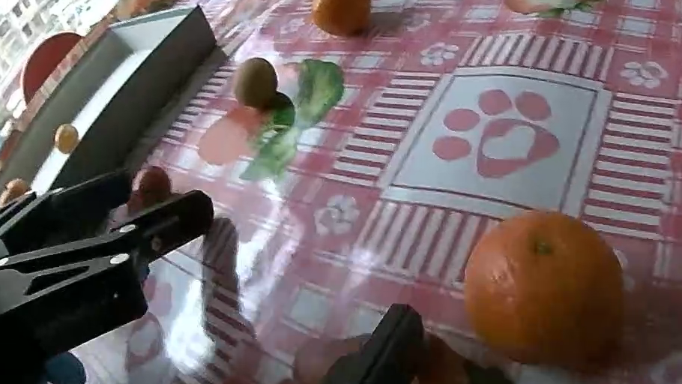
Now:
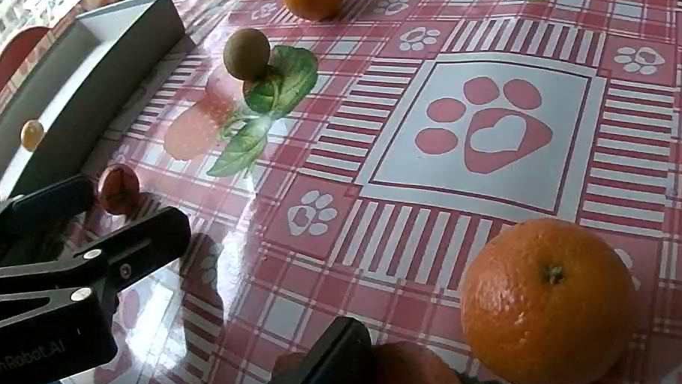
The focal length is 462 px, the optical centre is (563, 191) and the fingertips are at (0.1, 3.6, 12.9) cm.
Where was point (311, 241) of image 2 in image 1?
[335, 239]
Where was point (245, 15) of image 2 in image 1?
[274, 29]
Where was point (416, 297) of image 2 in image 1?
[427, 288]
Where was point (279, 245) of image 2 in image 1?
[305, 243]
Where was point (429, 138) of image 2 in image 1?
[446, 145]
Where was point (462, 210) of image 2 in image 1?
[472, 211]
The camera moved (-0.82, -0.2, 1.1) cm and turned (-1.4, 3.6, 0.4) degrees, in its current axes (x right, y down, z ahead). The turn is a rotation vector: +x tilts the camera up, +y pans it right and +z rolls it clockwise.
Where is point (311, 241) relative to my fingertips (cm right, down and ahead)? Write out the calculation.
Match in image 1: (335, 239)
Lens distortion: too large to triangulate
Depth ≈ 12.9 cm
Right of the camera ≈ -7.9 cm
Down from the camera ≈ 1.6 cm
From the fingertips = (right, down, depth) - fingertips = (-7.9, 1.6, 12.9) - (0.1, 3.6, 12.9) = (-8.0, -2.0, 0.0) cm
Between the fingers? no
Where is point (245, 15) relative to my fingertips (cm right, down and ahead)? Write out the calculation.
Match in image 1: (274, 29)
Lens distortion: too large to triangulate
Depth ≈ 22.1 cm
Right of the camera ≈ -19.8 cm
Down from the camera ≈ -11.0 cm
From the fingertips = (right, down, depth) - fingertips = (-19.8, -11.0, 22.1) - (0.1, 3.6, 12.9) = (-19.9, -14.6, 9.2) cm
Between the fingers? no
